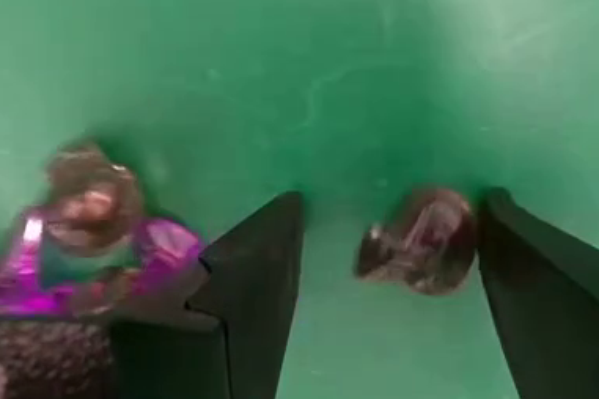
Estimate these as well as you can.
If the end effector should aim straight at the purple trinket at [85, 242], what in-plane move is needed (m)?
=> left by 0.065 and down by 0.005
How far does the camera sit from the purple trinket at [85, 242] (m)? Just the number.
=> 0.108
